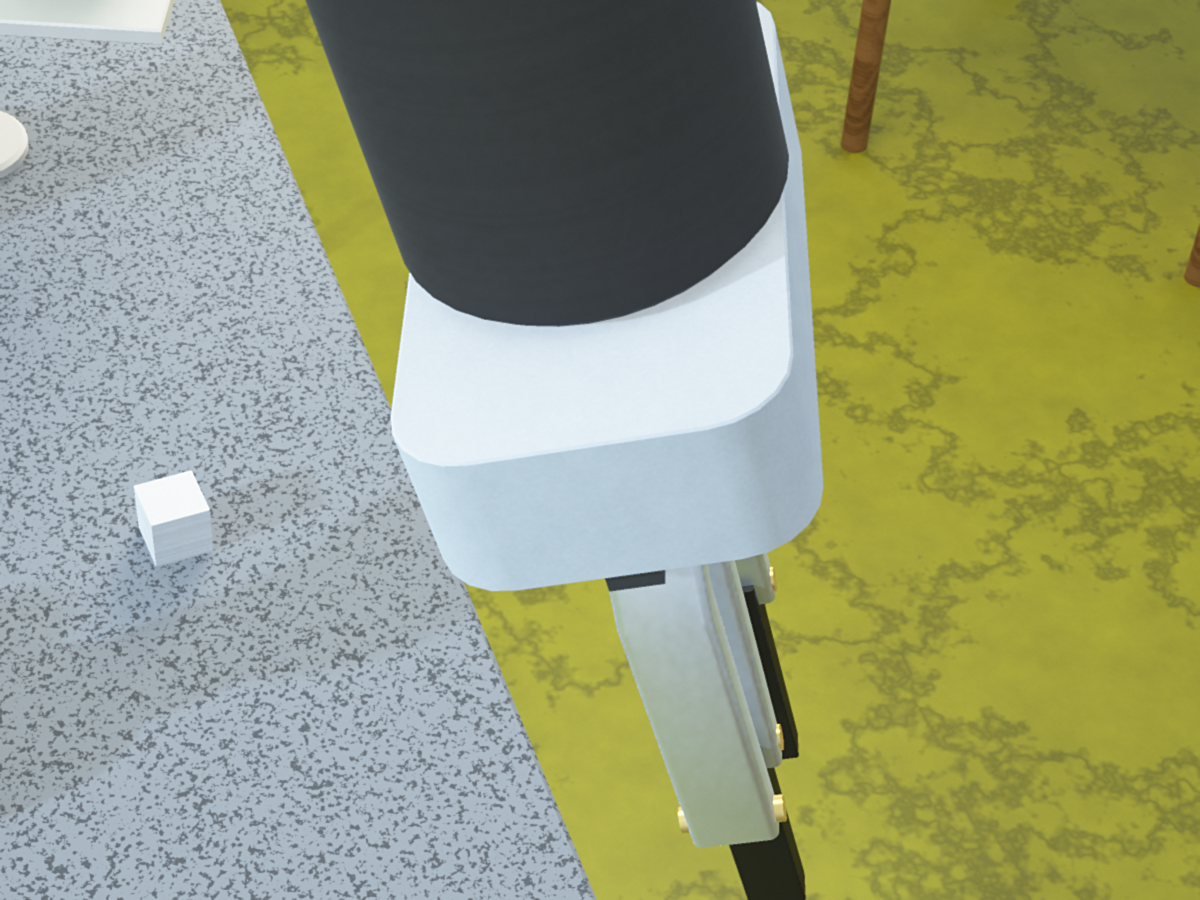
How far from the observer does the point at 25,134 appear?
1059 millimetres

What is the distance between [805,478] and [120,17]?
719 mm

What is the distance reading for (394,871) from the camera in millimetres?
778

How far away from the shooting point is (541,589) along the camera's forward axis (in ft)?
6.175

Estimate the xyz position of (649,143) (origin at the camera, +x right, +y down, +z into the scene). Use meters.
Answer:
(0.006, -0.040, 0.293)

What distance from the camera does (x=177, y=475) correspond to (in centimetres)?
87.9

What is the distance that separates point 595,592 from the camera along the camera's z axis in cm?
188.3

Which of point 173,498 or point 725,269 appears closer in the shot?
point 725,269

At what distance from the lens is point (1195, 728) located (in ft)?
5.940

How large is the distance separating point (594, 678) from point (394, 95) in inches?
60.70

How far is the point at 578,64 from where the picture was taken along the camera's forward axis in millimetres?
282

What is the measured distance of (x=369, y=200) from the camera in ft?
7.376

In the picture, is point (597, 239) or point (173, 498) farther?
point (173, 498)

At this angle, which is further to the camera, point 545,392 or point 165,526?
point 165,526

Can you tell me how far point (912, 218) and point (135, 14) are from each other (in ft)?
4.609

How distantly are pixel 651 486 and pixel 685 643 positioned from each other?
0.151ft

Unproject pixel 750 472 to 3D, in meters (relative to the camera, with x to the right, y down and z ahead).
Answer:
(0.020, 0.003, 0.301)

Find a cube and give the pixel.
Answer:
(173, 518)
